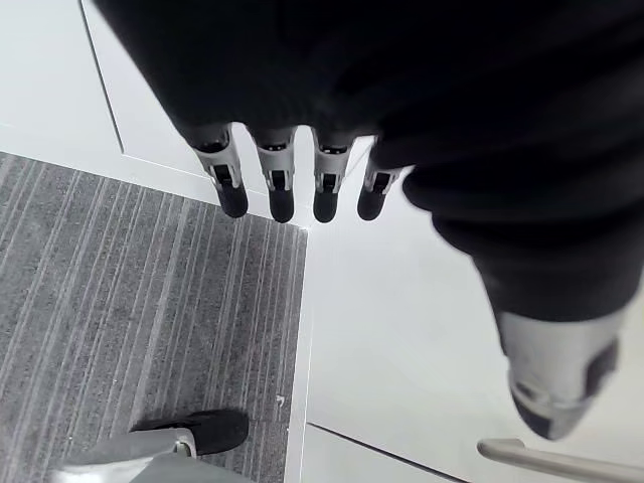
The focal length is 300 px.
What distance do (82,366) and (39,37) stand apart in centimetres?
48.8

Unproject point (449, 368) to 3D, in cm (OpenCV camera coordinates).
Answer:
(12.2, 12.3, 31.0)

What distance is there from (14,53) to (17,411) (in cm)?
52.0

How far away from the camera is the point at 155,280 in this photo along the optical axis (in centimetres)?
60.6

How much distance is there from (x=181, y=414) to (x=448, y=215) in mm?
645

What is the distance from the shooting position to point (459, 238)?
78mm

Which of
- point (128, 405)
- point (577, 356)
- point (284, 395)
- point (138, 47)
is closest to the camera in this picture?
point (138, 47)

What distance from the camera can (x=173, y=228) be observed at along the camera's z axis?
2.138 feet

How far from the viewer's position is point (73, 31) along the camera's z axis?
33.9cm

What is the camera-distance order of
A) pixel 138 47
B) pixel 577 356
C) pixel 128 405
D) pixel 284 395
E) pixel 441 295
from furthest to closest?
1. pixel 284 395
2. pixel 128 405
3. pixel 441 295
4. pixel 577 356
5. pixel 138 47

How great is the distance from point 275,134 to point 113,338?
606 mm

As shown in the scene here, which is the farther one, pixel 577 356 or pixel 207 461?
pixel 207 461

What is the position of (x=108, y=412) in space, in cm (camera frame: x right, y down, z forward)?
(-37.5, 28.0, 51.6)

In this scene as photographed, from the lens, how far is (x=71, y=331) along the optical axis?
1.741 ft

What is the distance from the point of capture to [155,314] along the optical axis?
588 mm

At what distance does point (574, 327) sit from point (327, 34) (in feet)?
0.291

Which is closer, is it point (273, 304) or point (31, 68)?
point (31, 68)

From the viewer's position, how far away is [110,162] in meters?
0.585

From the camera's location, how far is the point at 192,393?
1.869 feet

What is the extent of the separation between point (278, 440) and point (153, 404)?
0.790ft

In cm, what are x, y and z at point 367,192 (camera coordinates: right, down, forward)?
(2.0, -2.8, 15.8)

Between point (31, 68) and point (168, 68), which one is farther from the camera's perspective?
point (31, 68)

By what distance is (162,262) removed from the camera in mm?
622
